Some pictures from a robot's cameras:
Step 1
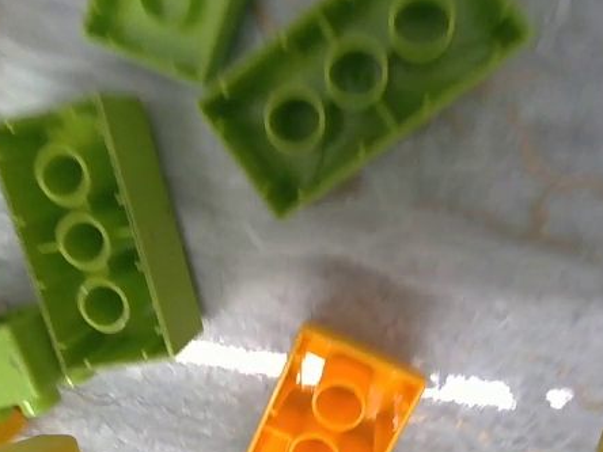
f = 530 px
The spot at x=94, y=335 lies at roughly 14cm from the camera.
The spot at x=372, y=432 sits 13cm from the camera.
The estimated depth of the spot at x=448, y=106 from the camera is 13cm.
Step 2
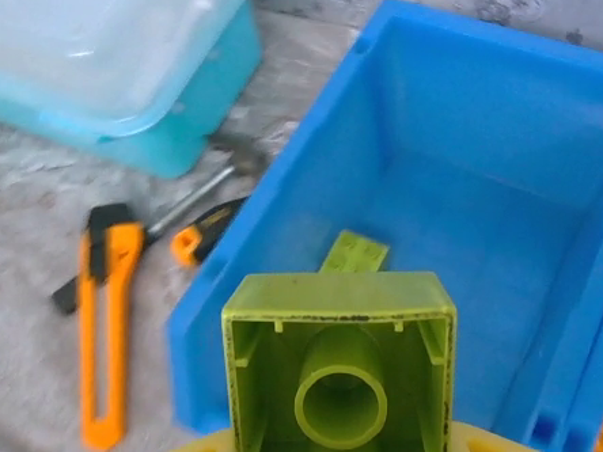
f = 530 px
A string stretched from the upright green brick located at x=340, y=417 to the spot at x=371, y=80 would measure 23cm.
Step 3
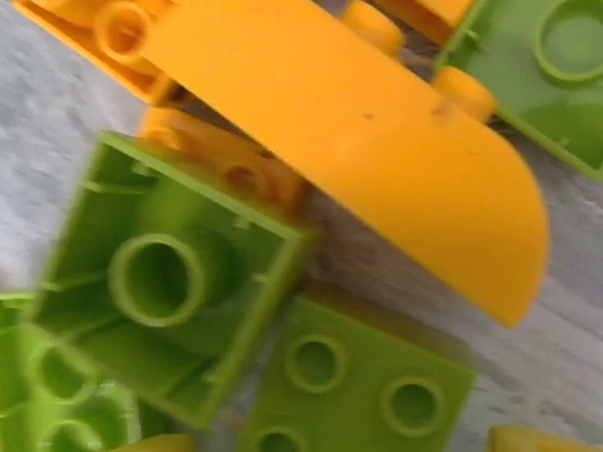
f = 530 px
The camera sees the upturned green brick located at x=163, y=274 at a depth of 8cm.
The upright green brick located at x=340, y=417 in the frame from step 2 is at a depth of 8cm.
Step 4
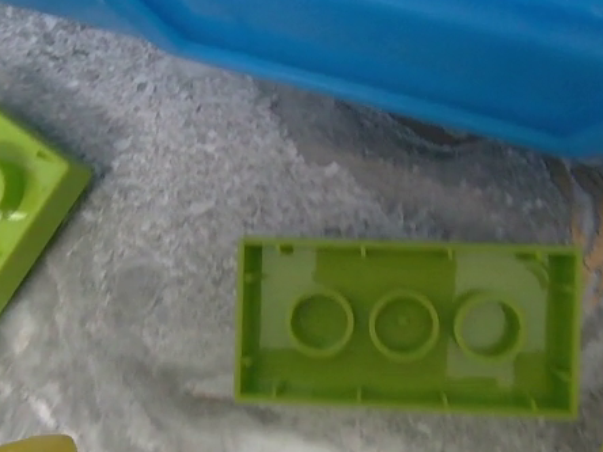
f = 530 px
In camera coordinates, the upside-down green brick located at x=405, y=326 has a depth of 10cm.
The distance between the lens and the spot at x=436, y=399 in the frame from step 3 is 8cm.
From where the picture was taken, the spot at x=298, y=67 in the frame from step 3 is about 7cm away.
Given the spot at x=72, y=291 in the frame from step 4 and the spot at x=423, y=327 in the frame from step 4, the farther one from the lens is the spot at x=72, y=291 in the frame from step 4.
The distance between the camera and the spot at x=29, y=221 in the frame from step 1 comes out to 13cm.
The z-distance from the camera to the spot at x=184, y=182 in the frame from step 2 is 39cm.
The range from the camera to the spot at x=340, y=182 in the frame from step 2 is 30cm.
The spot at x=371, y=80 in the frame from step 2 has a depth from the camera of 29cm.
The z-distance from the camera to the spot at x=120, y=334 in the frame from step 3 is 9cm.
